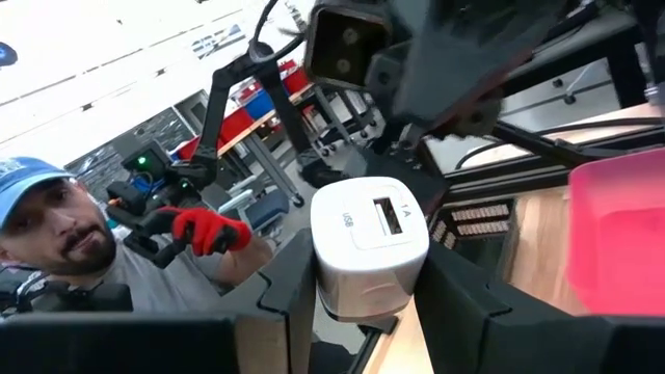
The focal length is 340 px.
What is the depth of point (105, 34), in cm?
368.0
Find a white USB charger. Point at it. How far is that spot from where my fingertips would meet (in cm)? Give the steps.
Where the fingertips would meet: at (364, 246), depth ≈ 10.9 cm
White USB charger: at (369, 242), depth ≈ 8.3 cm
Ahead = object depth - fingertip depth = 8.3 - 10.9 = -2.6 cm
Right of the fingertips ≈ -0.1 cm
Down from the fingertips ≈ -0.5 cm
Straight-line distance = √(ahead² + right² + down²) = √((-2.6)² + (-0.1)² + (-0.5)²) = 2.6 cm
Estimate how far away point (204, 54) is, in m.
4.13
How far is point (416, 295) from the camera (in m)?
0.10
